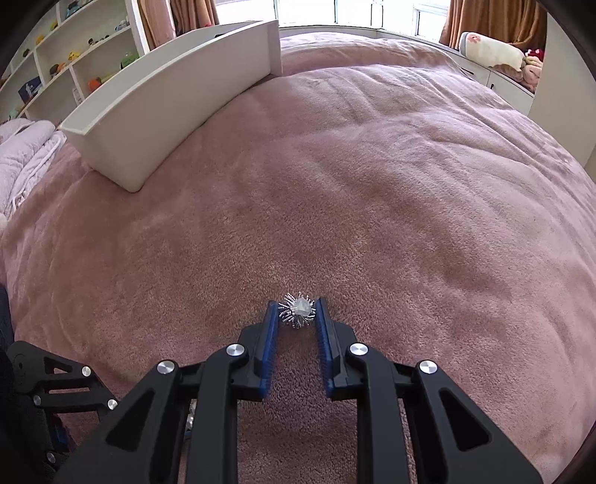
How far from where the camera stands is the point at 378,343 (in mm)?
110

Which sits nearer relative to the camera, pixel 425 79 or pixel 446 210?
pixel 446 210

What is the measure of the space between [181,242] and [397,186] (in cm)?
16.3

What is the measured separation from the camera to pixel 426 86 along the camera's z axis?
10.37 inches

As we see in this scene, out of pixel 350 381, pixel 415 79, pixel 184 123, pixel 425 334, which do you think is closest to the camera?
pixel 350 381

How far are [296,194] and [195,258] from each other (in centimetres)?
8.3

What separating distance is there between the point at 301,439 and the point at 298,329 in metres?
0.064

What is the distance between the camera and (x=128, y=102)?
0.122 m

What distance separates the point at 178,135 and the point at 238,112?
7.3cm

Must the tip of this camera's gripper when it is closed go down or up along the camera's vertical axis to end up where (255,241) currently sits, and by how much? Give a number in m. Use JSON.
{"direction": "up", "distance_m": 0.040}

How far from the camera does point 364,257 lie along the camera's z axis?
0.445 feet

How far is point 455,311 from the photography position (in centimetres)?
10.9

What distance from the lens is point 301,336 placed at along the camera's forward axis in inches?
4.63

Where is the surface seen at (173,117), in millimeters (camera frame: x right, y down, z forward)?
(-131, -136, 184)

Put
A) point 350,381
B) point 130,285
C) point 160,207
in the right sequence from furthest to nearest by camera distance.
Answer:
point 160,207 → point 130,285 → point 350,381

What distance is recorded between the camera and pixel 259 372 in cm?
7.3

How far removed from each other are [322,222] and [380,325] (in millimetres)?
74

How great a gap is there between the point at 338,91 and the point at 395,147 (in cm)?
12.0

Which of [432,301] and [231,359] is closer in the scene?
[231,359]

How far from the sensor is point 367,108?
220 mm

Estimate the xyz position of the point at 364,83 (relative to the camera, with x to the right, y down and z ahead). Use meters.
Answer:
(0.091, -0.224, 0.245)

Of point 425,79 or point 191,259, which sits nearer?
point 191,259

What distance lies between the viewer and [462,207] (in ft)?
0.472

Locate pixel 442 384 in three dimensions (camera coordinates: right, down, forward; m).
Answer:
(0.050, 0.048, 0.057)

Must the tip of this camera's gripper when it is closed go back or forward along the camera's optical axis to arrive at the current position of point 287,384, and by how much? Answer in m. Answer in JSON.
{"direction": "back", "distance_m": 0.024}

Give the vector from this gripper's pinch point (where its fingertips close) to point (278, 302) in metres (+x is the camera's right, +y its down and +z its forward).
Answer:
(-0.012, -0.005, -0.002)

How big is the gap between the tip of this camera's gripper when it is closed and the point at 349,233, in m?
0.057
